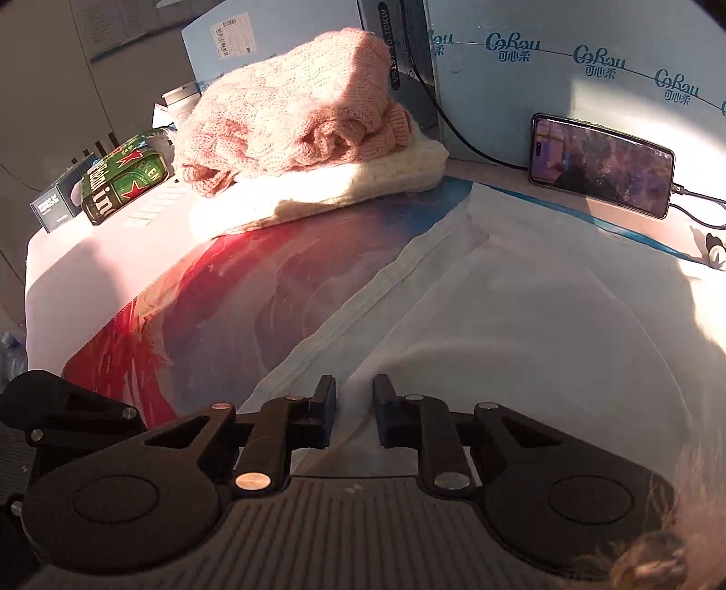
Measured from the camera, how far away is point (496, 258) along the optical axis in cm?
22.0

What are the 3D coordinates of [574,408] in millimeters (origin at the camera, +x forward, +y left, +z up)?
(140, -113, -56)

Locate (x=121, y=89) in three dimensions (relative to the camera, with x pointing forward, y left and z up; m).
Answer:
(1.221, 1.246, 1.129)

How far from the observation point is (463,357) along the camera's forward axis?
0.563ft

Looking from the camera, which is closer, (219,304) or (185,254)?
(219,304)

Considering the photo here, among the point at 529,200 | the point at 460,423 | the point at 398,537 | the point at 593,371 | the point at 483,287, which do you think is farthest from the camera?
the point at 529,200

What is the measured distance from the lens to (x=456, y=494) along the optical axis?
5.3 cm

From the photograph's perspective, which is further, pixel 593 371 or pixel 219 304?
pixel 219 304

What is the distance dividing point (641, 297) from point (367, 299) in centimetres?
19.6

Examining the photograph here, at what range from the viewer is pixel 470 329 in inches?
7.22

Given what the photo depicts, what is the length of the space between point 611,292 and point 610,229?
3.39 inches

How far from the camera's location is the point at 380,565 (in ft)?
0.123

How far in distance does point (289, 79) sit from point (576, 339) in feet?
0.904

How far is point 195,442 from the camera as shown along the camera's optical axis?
0.065 metres

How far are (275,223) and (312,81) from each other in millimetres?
129

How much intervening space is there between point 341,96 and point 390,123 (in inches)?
1.71

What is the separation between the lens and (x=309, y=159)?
8.76 inches

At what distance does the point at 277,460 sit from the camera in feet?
0.208

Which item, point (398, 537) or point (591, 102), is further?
point (591, 102)

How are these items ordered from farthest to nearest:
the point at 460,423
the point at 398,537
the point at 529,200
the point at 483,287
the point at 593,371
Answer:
the point at 529,200, the point at 483,287, the point at 593,371, the point at 460,423, the point at 398,537

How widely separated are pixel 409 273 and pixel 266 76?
206mm

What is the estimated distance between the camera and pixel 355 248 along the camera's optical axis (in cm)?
25.2

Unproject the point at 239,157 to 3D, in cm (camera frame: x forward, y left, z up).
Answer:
(22.3, 8.4, 10.5)
